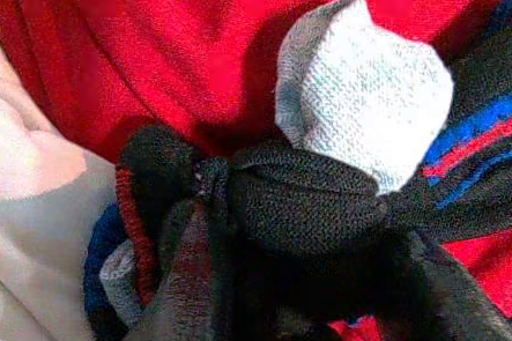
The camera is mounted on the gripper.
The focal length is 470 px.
Question: gripper aperture needed for the white cloth at <363, 94>? Give it in centimeters. No need to be exact.
Answer: 3 cm

Question: Range to the red garment at <121, 36>? Give it in centimeters. No need to be exact.
Answer: 10 cm

Question: I'm wondering how far the red garment at <121, 36> is from the white cloth at <363, 94>. Give it in centimeters. No need to be exact.
Answer: 6 cm

Question: what is distance of the white cloth at <363, 94> to the camera
Give it in centimeters. No need to be exact.
Answer: 8 cm

